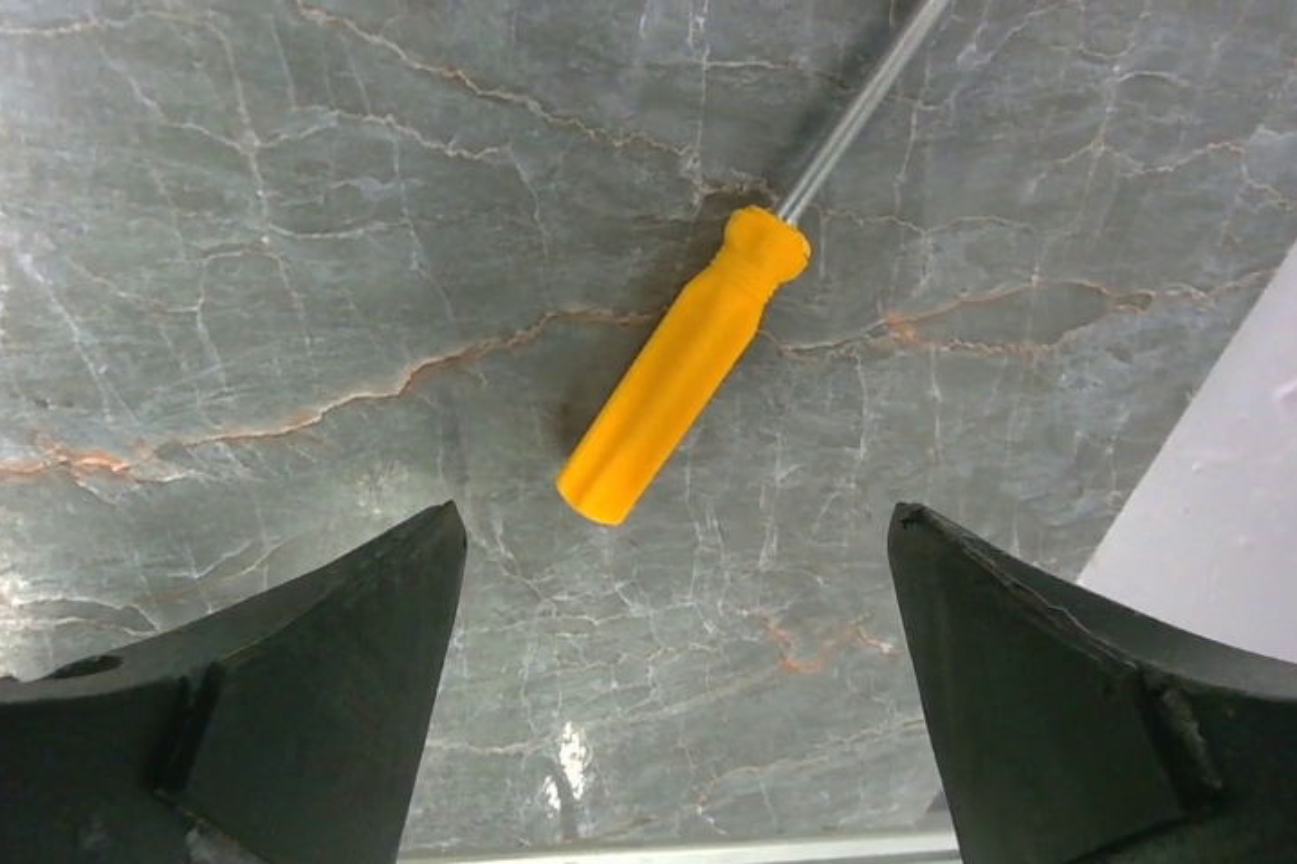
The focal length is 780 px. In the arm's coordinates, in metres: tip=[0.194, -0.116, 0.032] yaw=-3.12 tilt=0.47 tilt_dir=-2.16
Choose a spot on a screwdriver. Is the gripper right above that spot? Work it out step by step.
Screwdriver: pixel (700, 340)
Spot straight below the gripper: (661, 493)
Error right in the picture ≈ 0.009 m
Error up in the picture ≈ 0.032 m
Picture right, in the arm's axes = (cos(yaw), sin(yaw)) = (cos(-3.12), sin(-3.12)) = (-1.000, -0.022)
Picture up, in the arm's axes = (-sin(yaw), cos(yaw)) = (0.022, -1.000)
Move = error right × picture right + error up × picture up = 0.009 × (-1.000, -0.022) + 0.032 × (0.022, -1.000) = (-0.008, -0.032) m
Goal = tip + move = (0.194, -0.116) + (-0.008, -0.032) = (0.186, -0.148) m
Distance to move = √((-0.008)² + (-0.032)²) = 0.033 m
Lined up (within 0.02 m)? 0.033 ≥ 0.02, so no
